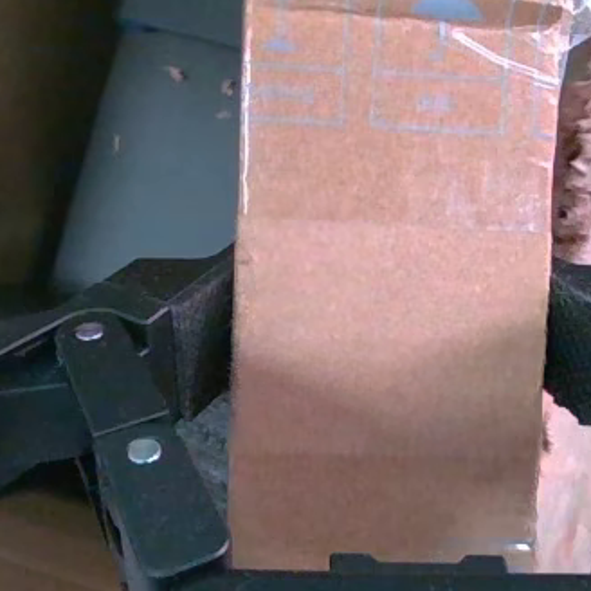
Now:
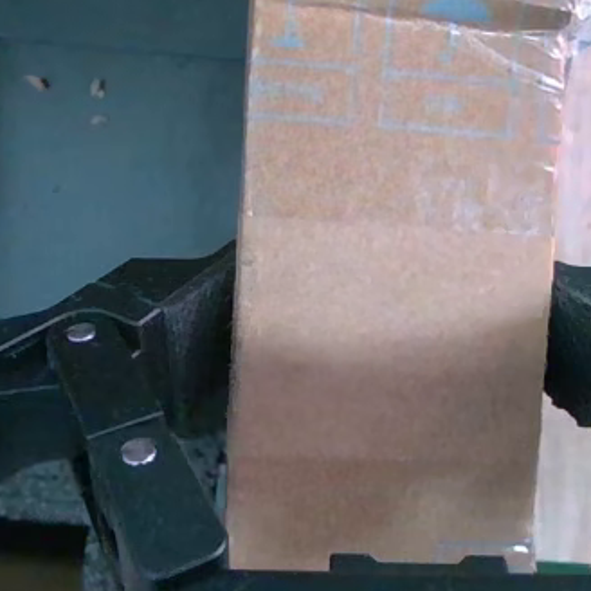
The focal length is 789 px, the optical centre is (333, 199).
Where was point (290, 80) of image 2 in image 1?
moved
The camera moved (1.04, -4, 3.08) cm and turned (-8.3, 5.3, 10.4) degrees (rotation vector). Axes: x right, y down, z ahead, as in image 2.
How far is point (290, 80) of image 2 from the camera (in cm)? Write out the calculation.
Match in image 1: it moved, so can't triangulate
Depth by eye ≈ 12.2 cm
